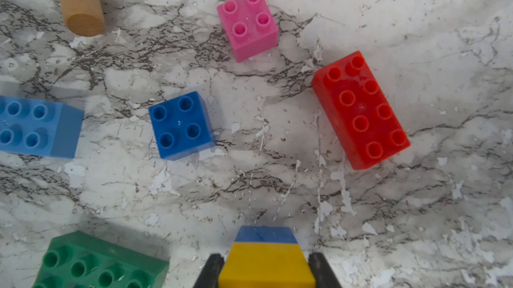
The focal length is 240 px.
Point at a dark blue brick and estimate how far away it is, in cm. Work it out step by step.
Pixel: (182, 128)
Edges: (173, 99), (189, 154)
Apparent size = sqrt((189 - 173)^2 + (154 - 99)^2) = 57 px
Physical size ≈ 3.3 cm
Depth = focal length * physical size / apparent size = 240 * 3.3 / 57 = 13.9 cm
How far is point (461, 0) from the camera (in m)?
0.180
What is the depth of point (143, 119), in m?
0.166
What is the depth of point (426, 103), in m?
0.167
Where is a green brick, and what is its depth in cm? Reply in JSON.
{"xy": [98, 282], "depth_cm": 13.0}
